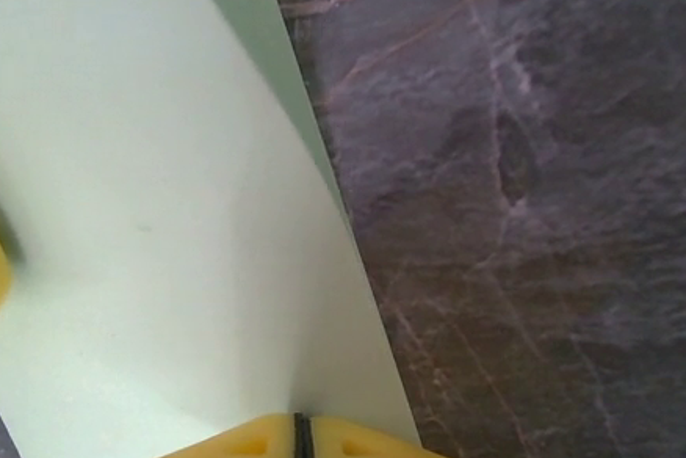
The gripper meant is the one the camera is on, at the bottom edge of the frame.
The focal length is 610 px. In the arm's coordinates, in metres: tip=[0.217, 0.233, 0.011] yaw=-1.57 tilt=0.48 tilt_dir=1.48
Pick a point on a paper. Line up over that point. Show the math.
Paper: pixel (115, 152)
Where the gripper would land: (311, 440)
Offset right in the picture ≈ -0.030 m
Offset up in the picture ≈ 0.042 m
Picture right, in the arm's axes = (cos(yaw), sin(yaw)) = (cos(-1.57), sin(-1.57)) = (0.001, -1.000)
Picture up, in the arm's axes = (-sin(yaw), cos(yaw)) = (1.000, 0.001)
Move = offset right * picture right + offset up * picture up = -0.030 * (0.001, -1.000) + 0.042 * (1.000, 0.001) = (0.042, 0.030) m
Goal = tip + move = (0.217, 0.233) + (0.042, 0.030) = (0.259, 0.263) m
Distance to move = sqrt(0.042^2 + 0.030^2) = 0.052 m
Lined up to begin with (within 0.02 m)? 0.052 >= 0.02, so no
